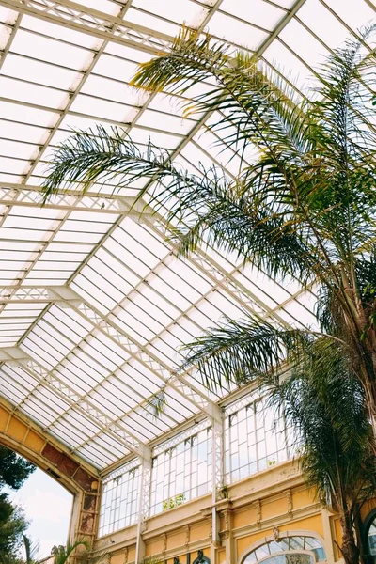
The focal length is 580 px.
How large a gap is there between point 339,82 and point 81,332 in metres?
19.8

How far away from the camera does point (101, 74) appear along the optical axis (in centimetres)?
1347

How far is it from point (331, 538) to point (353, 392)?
30.9 ft

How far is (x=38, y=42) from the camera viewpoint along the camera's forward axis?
12.4 meters

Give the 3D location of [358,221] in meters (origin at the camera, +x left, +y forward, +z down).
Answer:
(-2.20, 7.44, -0.78)

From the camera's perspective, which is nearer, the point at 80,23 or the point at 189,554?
the point at 80,23

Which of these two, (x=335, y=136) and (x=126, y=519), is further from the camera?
(x=126, y=519)

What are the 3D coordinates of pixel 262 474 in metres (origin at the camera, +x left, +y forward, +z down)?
(-2.59, 19.98, 6.67)

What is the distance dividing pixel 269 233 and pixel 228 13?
7.01 meters

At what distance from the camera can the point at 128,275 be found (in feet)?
68.8

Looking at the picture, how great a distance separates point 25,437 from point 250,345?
92.9ft

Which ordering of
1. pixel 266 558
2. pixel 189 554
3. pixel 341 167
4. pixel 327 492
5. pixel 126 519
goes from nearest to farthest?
1. pixel 341 167
2. pixel 327 492
3. pixel 266 558
4. pixel 189 554
5. pixel 126 519

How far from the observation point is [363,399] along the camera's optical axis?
9.07 m

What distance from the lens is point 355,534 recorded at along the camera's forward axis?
14922mm

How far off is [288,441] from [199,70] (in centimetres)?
1493

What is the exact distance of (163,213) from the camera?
18219mm

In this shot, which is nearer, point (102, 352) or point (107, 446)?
point (102, 352)

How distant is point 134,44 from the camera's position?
11.3m

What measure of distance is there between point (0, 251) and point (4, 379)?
1386cm

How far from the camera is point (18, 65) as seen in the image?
1281 cm

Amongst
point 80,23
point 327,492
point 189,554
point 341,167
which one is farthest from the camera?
point 189,554

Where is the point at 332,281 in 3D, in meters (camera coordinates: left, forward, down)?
(-1.96, 7.83, -0.01)

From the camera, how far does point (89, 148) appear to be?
7293 mm
